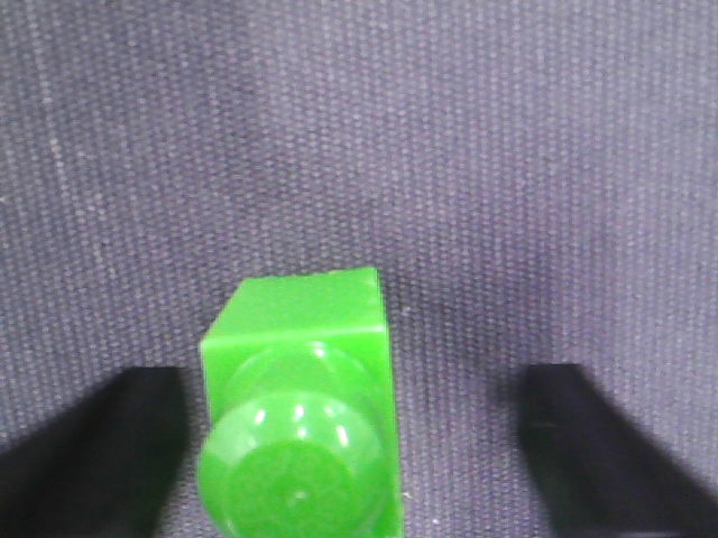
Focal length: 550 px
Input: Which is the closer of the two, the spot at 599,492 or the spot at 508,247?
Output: The spot at 599,492.
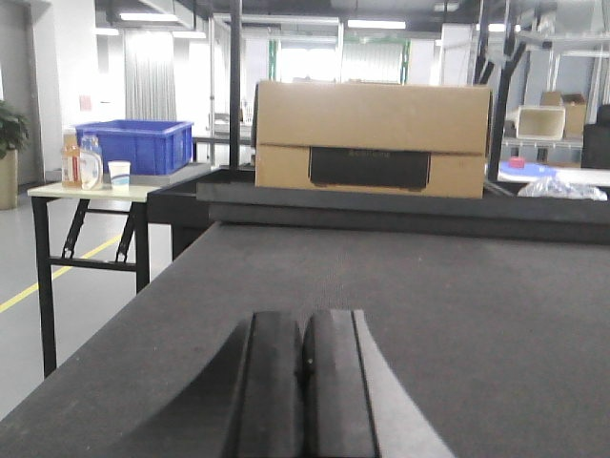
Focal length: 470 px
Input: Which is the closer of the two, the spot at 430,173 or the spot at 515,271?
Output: The spot at 515,271.
